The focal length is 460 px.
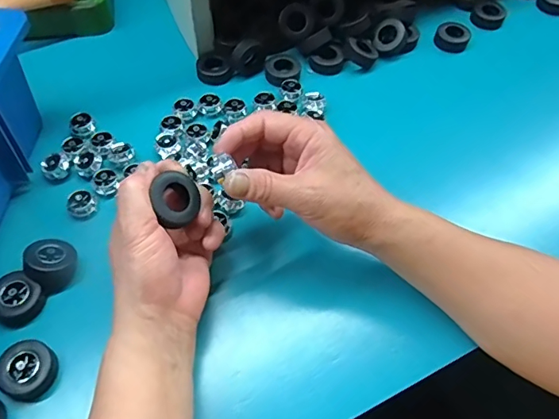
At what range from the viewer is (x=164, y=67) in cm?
56.0

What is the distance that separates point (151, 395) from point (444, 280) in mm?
201

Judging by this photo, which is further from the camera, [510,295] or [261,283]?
[261,283]

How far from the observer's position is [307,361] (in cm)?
34.7

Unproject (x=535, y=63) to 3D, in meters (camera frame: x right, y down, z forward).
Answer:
(0.337, -0.193, 0.627)

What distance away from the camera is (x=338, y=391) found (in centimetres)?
33.5

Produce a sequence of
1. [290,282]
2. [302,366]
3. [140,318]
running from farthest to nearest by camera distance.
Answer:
[290,282], [302,366], [140,318]

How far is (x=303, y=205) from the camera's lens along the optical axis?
0.991 ft

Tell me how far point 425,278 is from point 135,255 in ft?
0.645

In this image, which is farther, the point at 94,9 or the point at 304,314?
the point at 94,9

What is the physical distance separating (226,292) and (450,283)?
163mm

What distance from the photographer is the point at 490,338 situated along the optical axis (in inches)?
12.69

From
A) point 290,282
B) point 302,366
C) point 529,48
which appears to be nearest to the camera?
point 302,366

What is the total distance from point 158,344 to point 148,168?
0.115 meters

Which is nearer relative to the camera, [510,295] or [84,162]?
[510,295]

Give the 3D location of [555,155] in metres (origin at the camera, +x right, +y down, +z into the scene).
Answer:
(0.387, -0.075, 0.669)

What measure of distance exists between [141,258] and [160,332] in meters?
0.047

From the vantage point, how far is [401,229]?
12.38 inches

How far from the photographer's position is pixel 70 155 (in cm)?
41.3

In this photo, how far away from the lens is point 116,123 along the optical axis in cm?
55.5

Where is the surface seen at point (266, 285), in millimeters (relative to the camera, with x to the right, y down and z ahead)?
(-11, 62, 378)

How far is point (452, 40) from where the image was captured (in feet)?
1.749

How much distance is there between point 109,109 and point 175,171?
288mm
